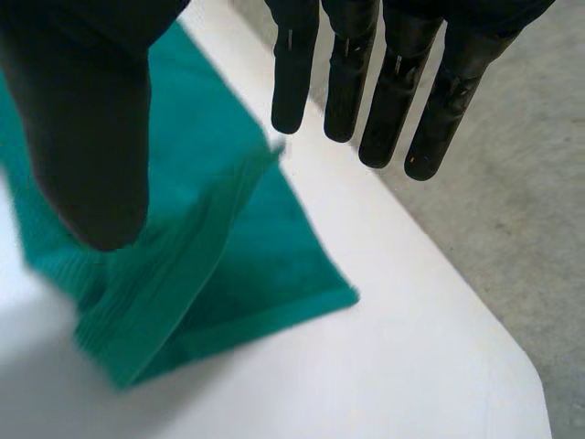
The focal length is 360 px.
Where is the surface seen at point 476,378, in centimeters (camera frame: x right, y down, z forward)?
(22.8, 19.6, 43.3)

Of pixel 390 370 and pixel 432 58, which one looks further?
pixel 432 58

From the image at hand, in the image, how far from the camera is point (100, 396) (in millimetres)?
174

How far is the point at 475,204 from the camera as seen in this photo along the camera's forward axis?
0.633 m

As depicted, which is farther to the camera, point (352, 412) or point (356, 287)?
point (356, 287)

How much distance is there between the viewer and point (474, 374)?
0.437 m

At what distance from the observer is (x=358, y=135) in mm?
712

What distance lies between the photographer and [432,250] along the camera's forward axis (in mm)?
650

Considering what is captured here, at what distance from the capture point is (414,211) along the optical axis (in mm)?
685

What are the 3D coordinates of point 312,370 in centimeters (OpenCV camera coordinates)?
(1.8, 11.9, 27.6)

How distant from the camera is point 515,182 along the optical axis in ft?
1.954

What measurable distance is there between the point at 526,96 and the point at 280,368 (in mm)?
575

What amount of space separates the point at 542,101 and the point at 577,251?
0.247 m

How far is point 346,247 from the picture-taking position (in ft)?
1.481

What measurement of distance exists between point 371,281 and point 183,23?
0.496 m

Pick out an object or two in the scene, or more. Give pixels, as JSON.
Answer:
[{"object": "towel", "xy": [229, 265]}]

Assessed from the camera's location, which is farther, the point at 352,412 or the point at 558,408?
the point at 558,408

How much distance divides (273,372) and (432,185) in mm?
521
